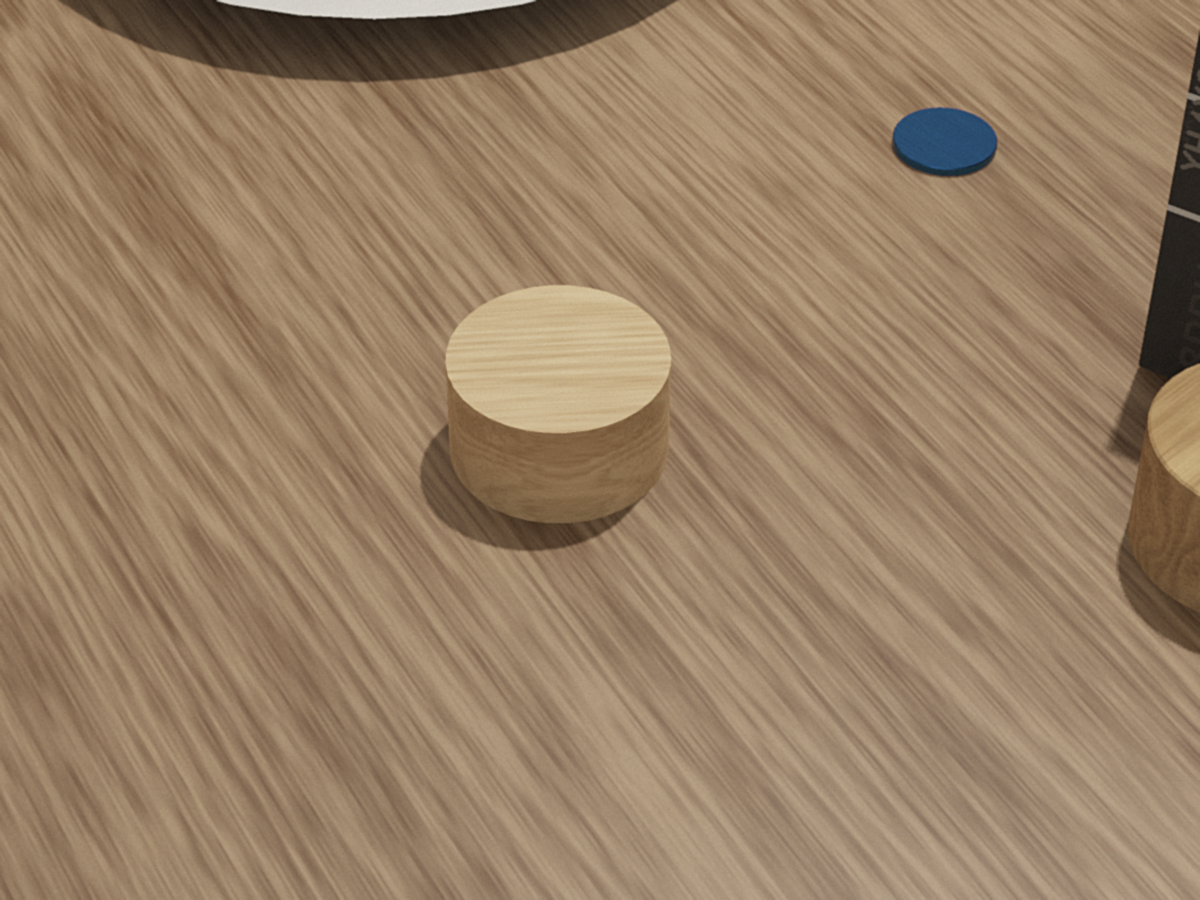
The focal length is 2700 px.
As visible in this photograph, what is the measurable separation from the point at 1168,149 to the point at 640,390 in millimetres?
147

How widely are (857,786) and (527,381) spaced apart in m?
0.091

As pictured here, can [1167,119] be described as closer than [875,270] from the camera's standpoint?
No

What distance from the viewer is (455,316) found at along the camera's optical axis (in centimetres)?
50.5

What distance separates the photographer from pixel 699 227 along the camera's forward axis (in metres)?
0.525

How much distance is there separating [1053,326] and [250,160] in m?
0.163

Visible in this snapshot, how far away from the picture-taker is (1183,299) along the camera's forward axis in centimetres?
47.9

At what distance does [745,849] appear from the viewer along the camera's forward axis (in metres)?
0.412

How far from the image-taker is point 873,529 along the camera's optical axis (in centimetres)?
46.4

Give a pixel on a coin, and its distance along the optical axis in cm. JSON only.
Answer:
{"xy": [944, 141], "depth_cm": 54.2}

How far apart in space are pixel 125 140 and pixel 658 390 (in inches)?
5.78

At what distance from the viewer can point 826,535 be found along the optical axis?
463 millimetres

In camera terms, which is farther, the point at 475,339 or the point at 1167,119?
the point at 1167,119

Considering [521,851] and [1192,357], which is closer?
[521,851]

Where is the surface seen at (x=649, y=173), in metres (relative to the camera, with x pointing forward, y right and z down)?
(0.538, 0.010, -0.055)

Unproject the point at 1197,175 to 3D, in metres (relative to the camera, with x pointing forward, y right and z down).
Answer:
(0.462, 0.102, -0.047)

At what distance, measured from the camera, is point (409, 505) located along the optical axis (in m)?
0.468

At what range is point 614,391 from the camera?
458 millimetres
